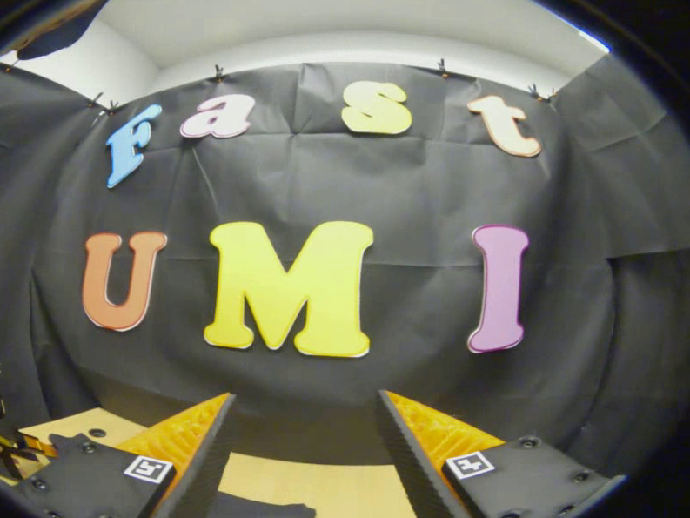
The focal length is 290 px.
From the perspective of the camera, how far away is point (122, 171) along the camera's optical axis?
604mm

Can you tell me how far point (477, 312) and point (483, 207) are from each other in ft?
0.896

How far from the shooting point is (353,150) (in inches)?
24.99

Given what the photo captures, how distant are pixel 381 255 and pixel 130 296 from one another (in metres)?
0.596

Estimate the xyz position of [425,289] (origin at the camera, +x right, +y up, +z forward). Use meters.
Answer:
(0.163, -0.066, 0.545)

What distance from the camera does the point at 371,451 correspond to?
19.24 inches

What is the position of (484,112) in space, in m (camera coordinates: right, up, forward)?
(0.433, 0.499, 0.652)

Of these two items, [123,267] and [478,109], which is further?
[478,109]

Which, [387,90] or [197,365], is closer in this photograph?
[197,365]

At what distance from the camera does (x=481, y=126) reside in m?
0.652

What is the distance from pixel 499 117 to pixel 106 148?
1273 mm

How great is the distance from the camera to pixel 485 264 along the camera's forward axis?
1.827ft

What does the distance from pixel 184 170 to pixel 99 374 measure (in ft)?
2.224

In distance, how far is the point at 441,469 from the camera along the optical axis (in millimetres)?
66

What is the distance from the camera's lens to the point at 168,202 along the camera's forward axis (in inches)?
23.18

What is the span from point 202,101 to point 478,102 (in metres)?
0.858

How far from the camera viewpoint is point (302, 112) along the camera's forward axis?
655 millimetres

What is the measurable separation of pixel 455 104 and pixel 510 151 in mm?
225

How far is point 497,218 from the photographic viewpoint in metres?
0.588

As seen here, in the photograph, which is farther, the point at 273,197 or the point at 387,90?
the point at 387,90

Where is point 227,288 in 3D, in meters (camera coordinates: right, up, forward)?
(-0.243, -0.068, 0.541)
